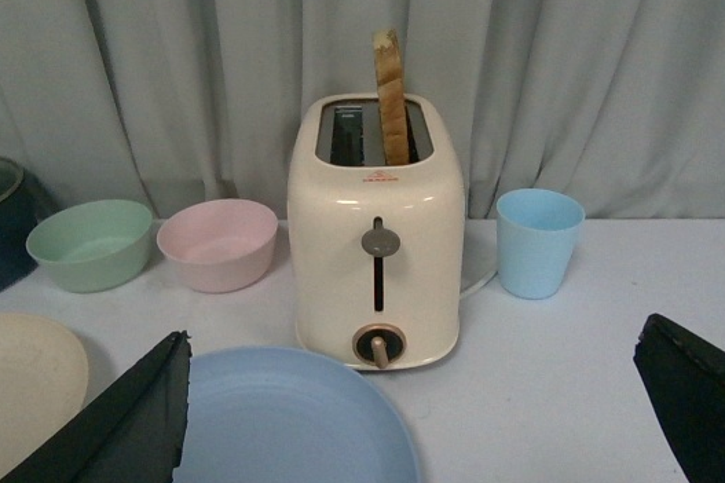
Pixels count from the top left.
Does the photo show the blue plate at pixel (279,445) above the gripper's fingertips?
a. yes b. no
b
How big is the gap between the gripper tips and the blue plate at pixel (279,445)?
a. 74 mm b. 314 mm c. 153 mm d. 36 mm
b
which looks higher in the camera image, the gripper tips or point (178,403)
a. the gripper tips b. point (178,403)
a
